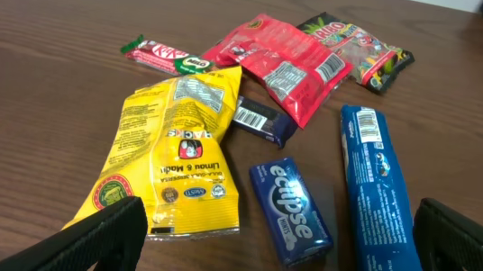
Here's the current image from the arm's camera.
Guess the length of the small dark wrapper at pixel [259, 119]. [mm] 59 mm
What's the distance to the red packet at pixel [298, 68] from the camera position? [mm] 312 mm
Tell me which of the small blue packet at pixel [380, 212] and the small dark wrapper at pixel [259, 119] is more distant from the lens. the small dark wrapper
